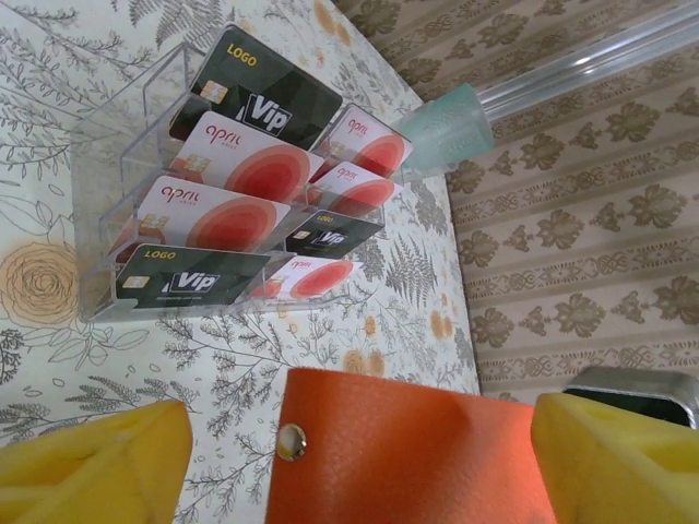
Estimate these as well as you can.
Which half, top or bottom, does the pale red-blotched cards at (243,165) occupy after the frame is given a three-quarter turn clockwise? Bottom
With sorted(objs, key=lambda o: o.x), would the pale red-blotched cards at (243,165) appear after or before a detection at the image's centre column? Before
